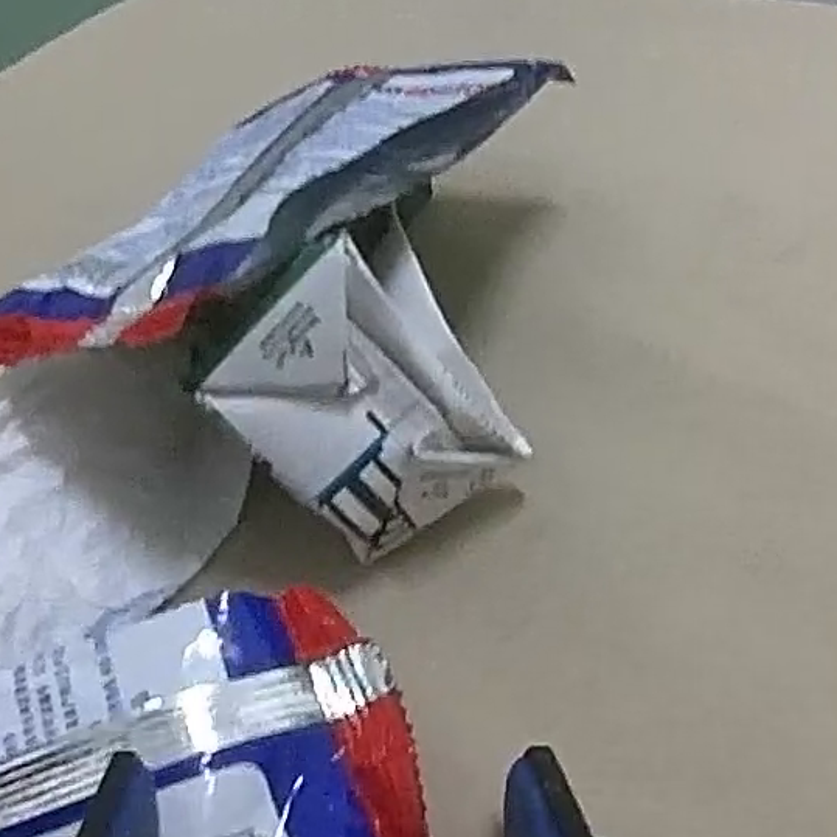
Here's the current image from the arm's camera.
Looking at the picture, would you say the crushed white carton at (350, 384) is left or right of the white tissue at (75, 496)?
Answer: right
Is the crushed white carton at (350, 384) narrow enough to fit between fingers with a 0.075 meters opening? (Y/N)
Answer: Y
